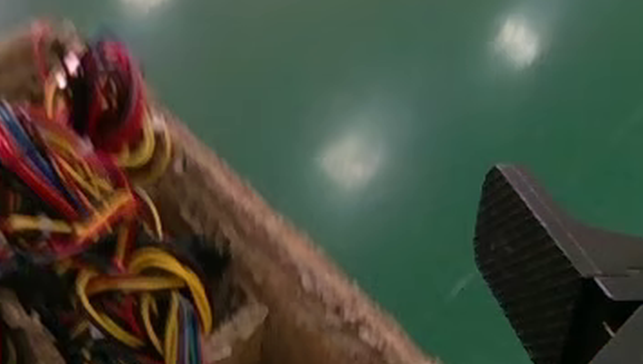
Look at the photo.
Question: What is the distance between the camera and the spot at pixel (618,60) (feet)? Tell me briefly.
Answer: The camera is separated from the spot at pixel (618,60) by 6.7 ft.

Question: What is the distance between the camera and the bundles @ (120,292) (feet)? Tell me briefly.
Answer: The camera is separated from the bundles @ (120,292) by 0.9 ft.

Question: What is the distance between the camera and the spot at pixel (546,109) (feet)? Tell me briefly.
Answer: The camera is separated from the spot at pixel (546,109) by 6.1 ft.

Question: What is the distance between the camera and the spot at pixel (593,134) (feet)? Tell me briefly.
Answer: The camera is separated from the spot at pixel (593,134) by 6.0 ft.

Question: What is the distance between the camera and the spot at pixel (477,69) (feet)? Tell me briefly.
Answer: The camera is separated from the spot at pixel (477,69) by 6.3 ft.

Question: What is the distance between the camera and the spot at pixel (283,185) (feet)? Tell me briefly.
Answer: The camera is separated from the spot at pixel (283,185) by 5.1 ft.

